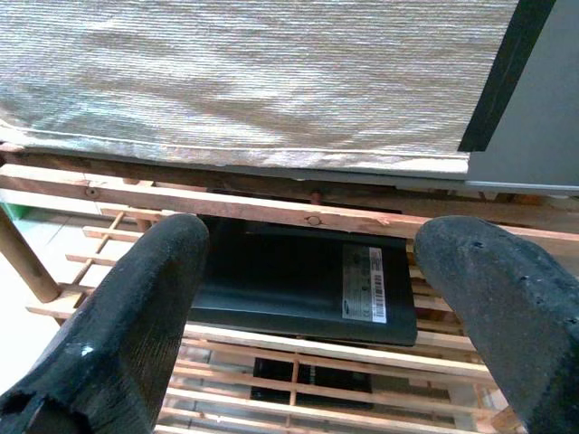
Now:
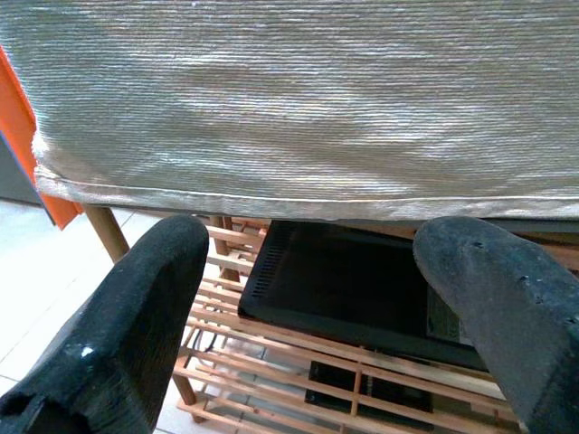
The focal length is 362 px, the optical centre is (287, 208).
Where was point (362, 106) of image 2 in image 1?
[226, 67]
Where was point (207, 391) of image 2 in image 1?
hidden
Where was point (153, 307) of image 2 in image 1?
on the gripper
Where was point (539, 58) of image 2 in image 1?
[350, 32]
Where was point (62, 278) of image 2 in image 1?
out of view
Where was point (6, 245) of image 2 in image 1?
out of view
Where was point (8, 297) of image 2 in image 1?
out of view
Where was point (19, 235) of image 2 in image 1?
out of view
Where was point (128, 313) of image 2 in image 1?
on the gripper
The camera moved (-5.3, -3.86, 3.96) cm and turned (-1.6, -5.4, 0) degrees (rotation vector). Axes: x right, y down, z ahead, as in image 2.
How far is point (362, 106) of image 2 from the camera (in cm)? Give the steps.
In image 1: (226, 67)
Lens distortion: small
With the camera's turn undone = (226, 67) rotated by (1.6, 5.4, 0) degrees = (260, 57)
Disparity in x = 260 − 362 = -102 px
Pixels from centre = 260 − 287 = -27 px
Depth = (focal length × move right − pixels from centre × move ahead) ÷ disparity = (362 × (-5.3) − (-27) × 3.96) ÷ (-102) = (-1918.6 − (-106.92)) ÷ (-102) = -1811.68 ÷ (-102) = 17.8 cm
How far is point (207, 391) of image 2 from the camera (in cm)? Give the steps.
In image 1: hidden, so can't triangulate
Depth by eye ≈ 69.1 cm
